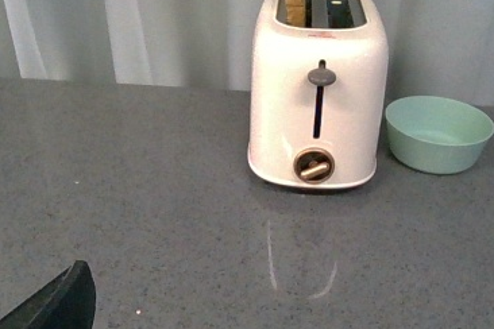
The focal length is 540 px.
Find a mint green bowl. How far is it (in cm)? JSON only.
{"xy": [432, 123], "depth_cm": 67.0}
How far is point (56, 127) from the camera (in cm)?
68.3
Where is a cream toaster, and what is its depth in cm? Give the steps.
Pixel: (317, 74)
Edge pixels: (251, 83), (383, 90)
Span in the image = √((383 − 251)² + (90 − 83)²) = 132 px
Actual span ≈ 12.2 cm
Distance = focal length × actual span ÷ span in the image = 540 × 12.2 ÷ 132 = 49.9 cm
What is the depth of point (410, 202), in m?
0.552
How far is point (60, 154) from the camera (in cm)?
62.5
